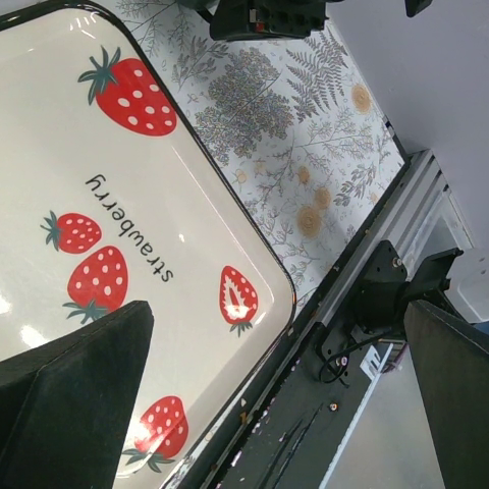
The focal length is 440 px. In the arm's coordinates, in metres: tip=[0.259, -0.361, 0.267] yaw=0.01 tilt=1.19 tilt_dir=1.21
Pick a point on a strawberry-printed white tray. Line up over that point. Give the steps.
Strawberry-printed white tray: at (49, 208)
Spot straight below the gripper: (64, 315)
Offset right in the picture ≈ -0.018 m
Offset up in the picture ≈ 0.080 m
Picture right, in the arm's axes = (cos(yaw), sin(yaw)) = (cos(0.01), sin(0.01)) = (1.000, 0.010)
Picture up, in the arm's axes = (-sin(yaw), cos(yaw)) = (-0.010, 1.000)
Move = offset right × picture right + offset up × picture up = -0.018 × (1.000, 0.010) + 0.080 × (-0.010, 1.000) = (-0.019, 0.080) m
New position = tip + move = (0.259, -0.361) + (-0.019, 0.080) = (0.240, -0.281) m
Length of the move = √((-0.019)² + 0.080²) = 0.082 m
Already lined up (within 0.02 m)? 0.082 ≥ 0.02, so no
